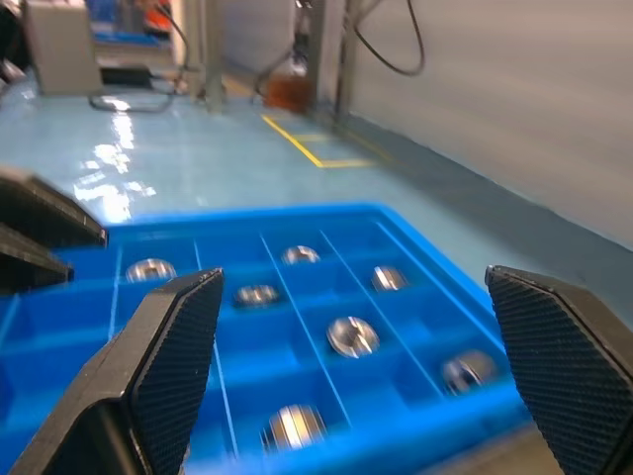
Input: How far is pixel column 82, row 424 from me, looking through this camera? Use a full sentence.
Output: Pixel column 82, row 424 is at a depth of 2.2 inches.
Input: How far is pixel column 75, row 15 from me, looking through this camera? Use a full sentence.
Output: Pixel column 75, row 15 is at a depth of 33.9 inches.
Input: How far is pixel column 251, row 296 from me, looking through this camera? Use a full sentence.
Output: Pixel column 251, row 296 is at a depth of 10.8 inches.
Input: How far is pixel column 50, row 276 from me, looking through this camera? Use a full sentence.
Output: Pixel column 50, row 276 is at a depth of 6.0 inches.
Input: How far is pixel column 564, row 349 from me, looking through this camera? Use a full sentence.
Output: Pixel column 564, row 349 is at a depth of 2.9 inches.
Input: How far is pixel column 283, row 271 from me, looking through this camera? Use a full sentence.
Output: Pixel column 283, row 271 is at a depth of 11.3 inches.
